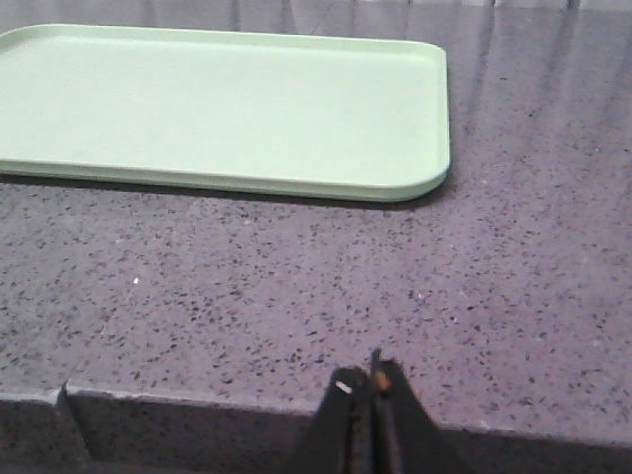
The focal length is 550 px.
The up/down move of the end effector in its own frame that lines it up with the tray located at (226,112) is 31 millimeters up.
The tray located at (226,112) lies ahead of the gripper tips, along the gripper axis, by 279 millimeters.
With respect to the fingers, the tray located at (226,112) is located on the left.
